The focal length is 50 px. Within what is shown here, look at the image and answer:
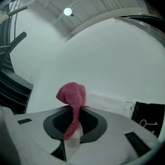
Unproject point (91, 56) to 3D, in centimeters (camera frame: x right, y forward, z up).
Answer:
(4.0, 18.2, 10.4)

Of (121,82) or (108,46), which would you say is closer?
(121,82)

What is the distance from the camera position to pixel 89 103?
114mm

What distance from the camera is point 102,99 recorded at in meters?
0.105

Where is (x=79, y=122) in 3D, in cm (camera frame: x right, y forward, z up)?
(-0.5, 9.9, -9.8)

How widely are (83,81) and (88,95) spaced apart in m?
0.045

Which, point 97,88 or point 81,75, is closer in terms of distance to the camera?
point 97,88

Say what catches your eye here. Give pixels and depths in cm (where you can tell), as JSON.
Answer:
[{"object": "switch", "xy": [106, 102], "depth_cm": 9.8}, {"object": "staircase railing", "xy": [5, 29]}, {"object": "cloth", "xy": [72, 93], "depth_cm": 9.5}]

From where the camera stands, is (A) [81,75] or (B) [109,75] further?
(A) [81,75]

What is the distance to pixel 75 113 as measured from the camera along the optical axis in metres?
0.095

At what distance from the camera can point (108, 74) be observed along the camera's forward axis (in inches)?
4.73

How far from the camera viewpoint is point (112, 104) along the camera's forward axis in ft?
0.298

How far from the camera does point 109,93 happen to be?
0.335 ft

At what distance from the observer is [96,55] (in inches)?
6.76

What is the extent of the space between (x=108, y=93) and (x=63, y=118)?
0.337 ft

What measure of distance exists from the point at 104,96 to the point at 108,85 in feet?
0.086

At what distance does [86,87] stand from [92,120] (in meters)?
0.083

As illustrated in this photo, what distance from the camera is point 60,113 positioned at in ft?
0.213
